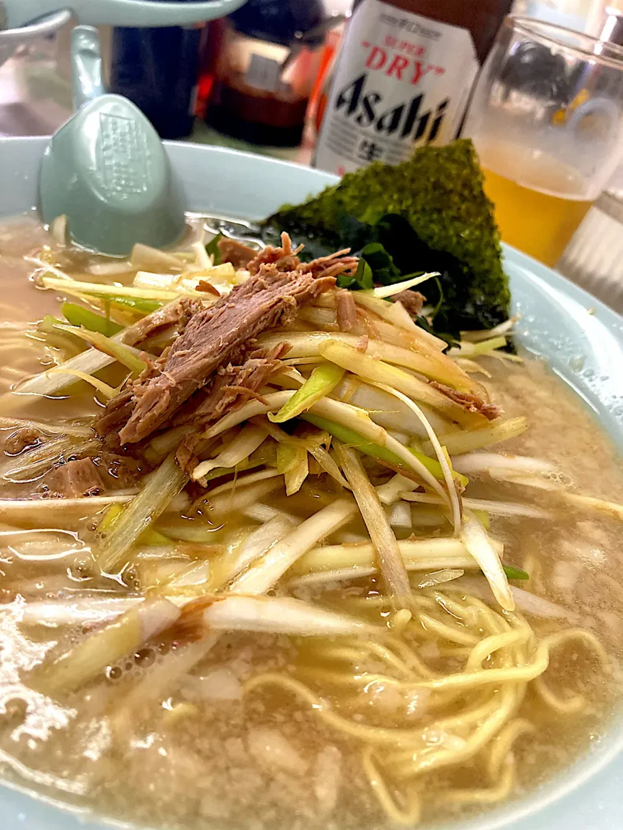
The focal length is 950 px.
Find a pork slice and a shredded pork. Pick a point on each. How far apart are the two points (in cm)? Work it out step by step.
Pork slice: pixel (219, 343), depth ≈ 22.0 cm
Shredded pork: pixel (220, 346), depth ≈ 22.0 cm
Difference across the image ≈ 0.1 cm
Depth difference = 22.0 − 22.0 = 0.0 cm
Total distance = √(difference across the image² + depth difference²) = √(0.1² + 0.0²) = 0.1 cm
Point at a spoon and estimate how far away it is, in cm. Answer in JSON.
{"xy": [109, 166], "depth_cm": 30.9}
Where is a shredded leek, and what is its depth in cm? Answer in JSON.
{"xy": [376, 527], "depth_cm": 22.0}
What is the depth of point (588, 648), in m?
0.218
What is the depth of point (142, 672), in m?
0.190
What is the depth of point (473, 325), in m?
0.326
